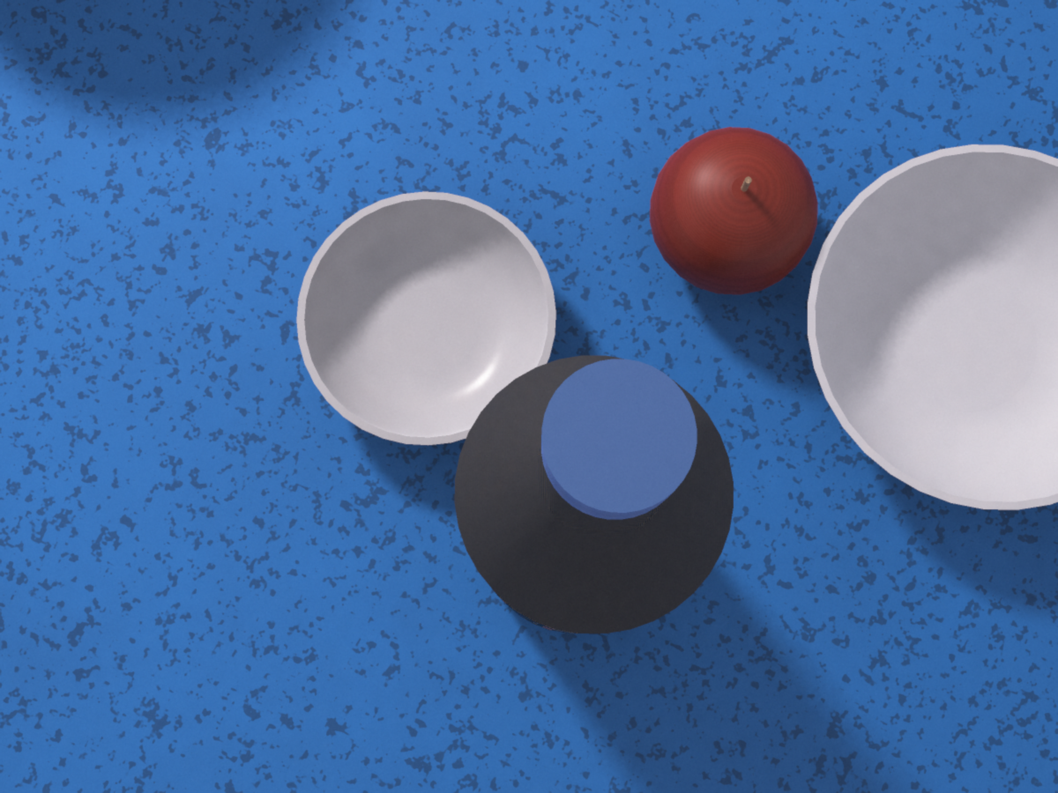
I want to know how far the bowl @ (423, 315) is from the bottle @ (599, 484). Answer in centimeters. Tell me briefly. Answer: Somewhere around 31.8 centimeters.
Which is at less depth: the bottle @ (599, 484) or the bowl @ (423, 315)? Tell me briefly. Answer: The bottle, by the look of it.
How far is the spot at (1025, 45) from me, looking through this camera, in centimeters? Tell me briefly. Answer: That's 60.7 centimeters.
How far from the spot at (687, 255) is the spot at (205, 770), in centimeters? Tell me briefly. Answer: Best guess: 27.3 centimeters.
